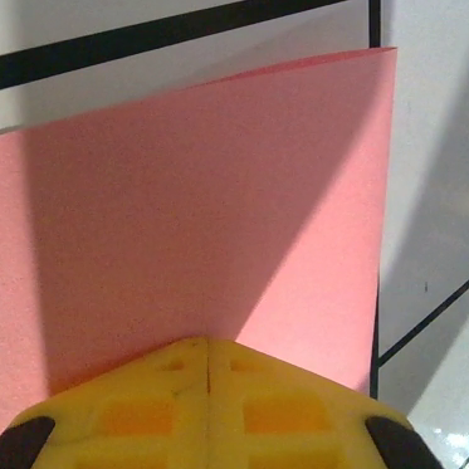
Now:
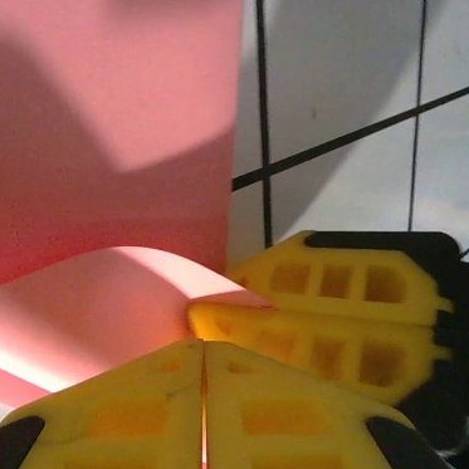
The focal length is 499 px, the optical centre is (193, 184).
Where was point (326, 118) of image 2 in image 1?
[438, 284]
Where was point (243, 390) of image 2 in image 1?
on the gripper
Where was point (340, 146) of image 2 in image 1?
[451, 302]
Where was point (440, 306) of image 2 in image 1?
out of view
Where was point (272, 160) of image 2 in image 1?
[380, 353]
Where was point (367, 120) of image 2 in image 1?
out of view
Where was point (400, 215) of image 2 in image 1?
out of view
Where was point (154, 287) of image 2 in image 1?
out of view
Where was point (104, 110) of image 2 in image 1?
hidden
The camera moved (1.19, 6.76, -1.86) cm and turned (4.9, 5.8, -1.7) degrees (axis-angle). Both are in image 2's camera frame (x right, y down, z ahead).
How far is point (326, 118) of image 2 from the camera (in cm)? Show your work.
Same point in image 1: (438, 284)
Lens distortion: small
Without the rotation = (438, 284) rotated by (-4.9, -5.8, 1.7) degrees = (379, 330)
Shift in y = 330 − 118 = 212 px
Pixels from centre = 330 − 184 = 146 px
Depth = (focal length × move down − pixels from centre × move ahead) / shift = (499 × 6.76 − 146 × (-1.86)) / 212 = (3373.24 − (-271.56)) / 212 = 3644.8 / 212 = 17.2 cm
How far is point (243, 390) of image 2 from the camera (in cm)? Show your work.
Same point in image 1: it moves with the camera, so can't triangulate
Depth by eye ≈ 7.2 cm
